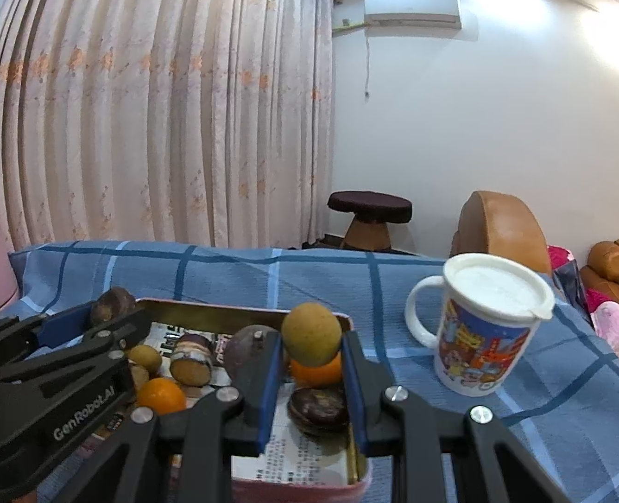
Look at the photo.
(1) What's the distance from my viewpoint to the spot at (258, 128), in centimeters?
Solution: Somewhere near 166.7 centimeters.
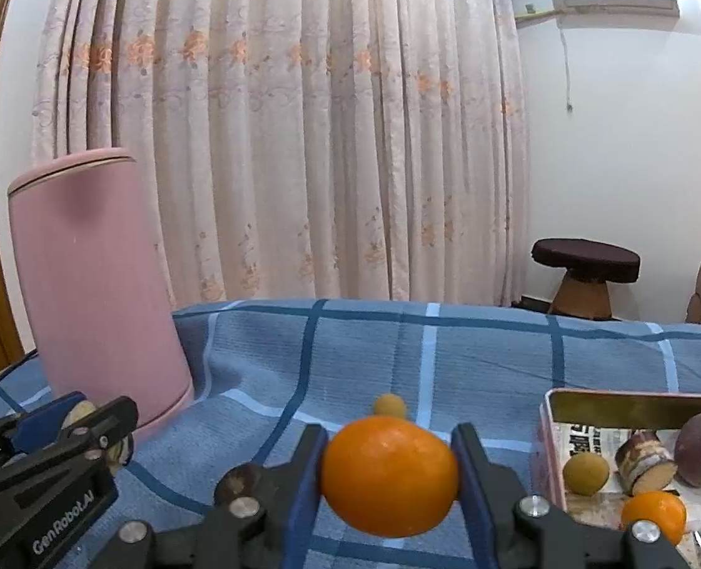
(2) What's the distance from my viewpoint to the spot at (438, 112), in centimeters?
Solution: Somewhere near 159.0 centimeters.
